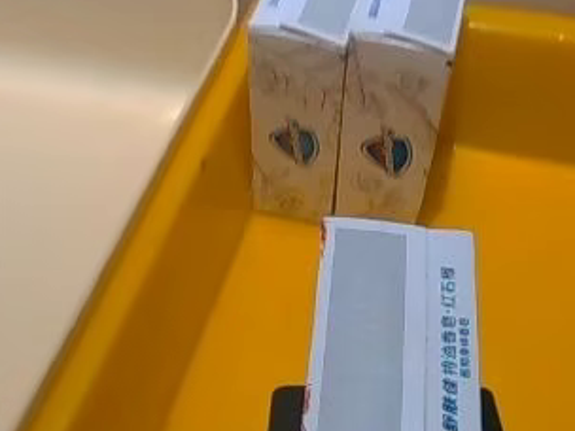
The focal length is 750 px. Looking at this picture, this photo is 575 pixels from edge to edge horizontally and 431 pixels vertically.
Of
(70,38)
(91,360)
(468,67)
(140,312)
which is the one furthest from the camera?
(70,38)

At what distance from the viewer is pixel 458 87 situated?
12.92 inches

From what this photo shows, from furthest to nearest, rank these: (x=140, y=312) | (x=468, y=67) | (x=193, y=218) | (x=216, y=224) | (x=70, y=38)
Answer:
(x=70, y=38) > (x=468, y=67) > (x=216, y=224) > (x=193, y=218) > (x=140, y=312)

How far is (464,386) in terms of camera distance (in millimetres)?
144

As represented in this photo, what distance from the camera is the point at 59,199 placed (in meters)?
0.35

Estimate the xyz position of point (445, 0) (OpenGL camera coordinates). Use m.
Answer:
(0.055, 0.074, -0.258)

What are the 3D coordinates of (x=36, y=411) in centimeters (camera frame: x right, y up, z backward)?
(-6.6, -5.2, -19.9)

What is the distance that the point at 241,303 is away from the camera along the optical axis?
0.997 ft

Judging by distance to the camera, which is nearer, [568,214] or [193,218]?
[193,218]

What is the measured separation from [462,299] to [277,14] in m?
0.14

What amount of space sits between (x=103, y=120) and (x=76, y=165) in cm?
3.1

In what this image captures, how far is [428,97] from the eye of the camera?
0.26 metres

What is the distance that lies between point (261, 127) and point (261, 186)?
0.03m

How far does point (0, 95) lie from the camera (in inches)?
15.64

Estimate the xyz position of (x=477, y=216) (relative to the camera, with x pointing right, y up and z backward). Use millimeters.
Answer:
(85, 0, -326)

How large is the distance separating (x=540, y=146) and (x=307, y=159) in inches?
4.59

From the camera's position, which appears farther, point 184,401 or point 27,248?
point 27,248

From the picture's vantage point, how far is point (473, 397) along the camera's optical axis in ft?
0.47

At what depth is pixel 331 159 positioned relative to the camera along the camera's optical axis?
29.3 centimetres

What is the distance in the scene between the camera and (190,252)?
0.871ft

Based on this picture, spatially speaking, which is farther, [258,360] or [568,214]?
[568,214]

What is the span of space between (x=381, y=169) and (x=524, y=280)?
0.256 feet

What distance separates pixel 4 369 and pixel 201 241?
9.8 centimetres
